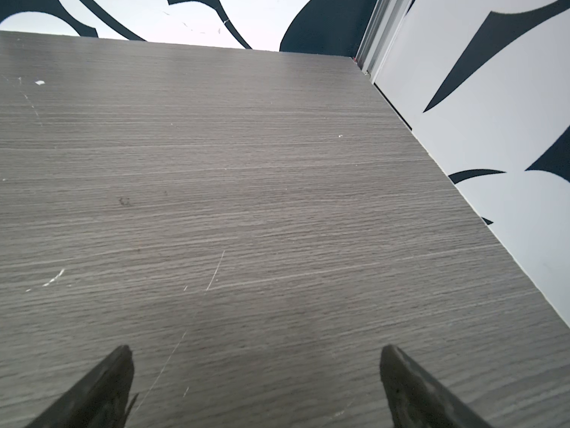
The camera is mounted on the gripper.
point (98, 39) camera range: 0.30 m
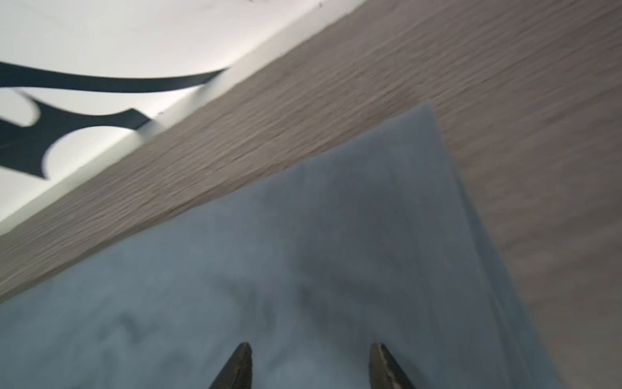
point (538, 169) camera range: 0.11 m
